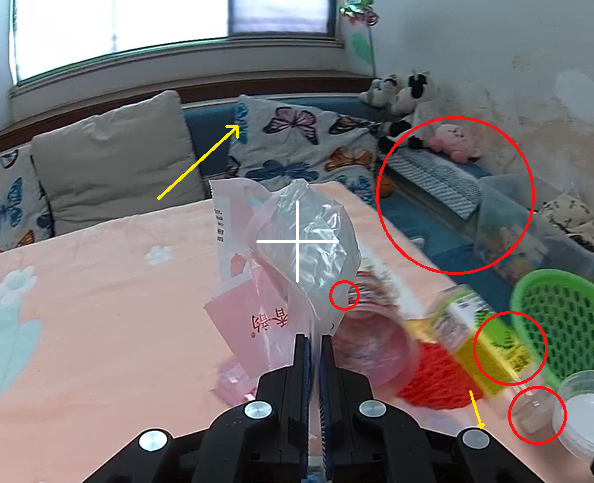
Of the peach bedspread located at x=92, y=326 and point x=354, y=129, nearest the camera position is the peach bedspread located at x=92, y=326.
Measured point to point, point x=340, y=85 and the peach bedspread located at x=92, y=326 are 1631 mm apart.
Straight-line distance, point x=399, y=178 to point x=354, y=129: 269 mm.
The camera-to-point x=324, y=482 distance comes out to 169 mm.
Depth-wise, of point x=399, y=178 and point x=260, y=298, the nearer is point x=260, y=298.
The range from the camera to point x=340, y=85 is 1602 mm.
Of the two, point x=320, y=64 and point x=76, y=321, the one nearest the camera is point x=76, y=321.
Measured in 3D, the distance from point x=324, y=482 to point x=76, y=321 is 334 mm.
